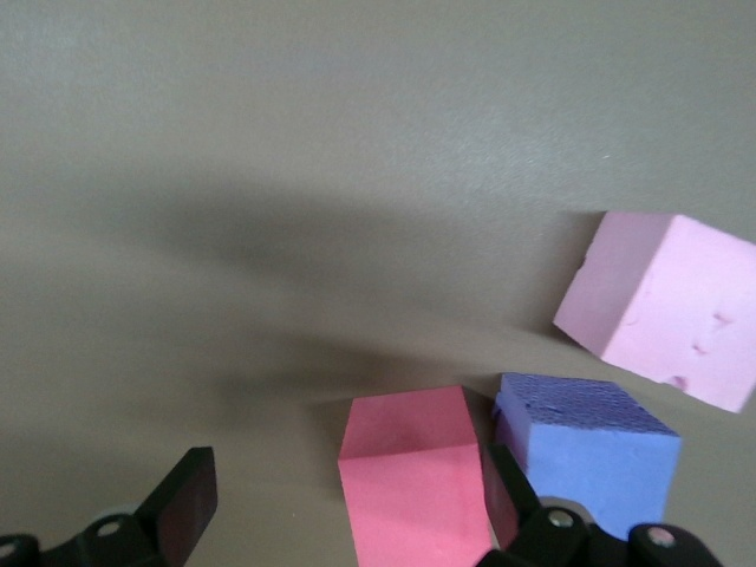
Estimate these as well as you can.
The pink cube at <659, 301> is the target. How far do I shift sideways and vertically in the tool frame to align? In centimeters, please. Move 11.6 centimetres to the right and 5.2 centimetres up.
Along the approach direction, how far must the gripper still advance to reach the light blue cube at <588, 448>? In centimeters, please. 1.9 centimetres along the approach axis.
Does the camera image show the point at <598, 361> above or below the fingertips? In the camera image, the point at <598, 361> is above the fingertips.
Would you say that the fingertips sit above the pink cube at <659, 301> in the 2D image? No.
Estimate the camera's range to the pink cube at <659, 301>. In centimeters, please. Looks like 17.2 centimetres.
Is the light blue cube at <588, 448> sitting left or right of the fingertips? Right, judging by the image.
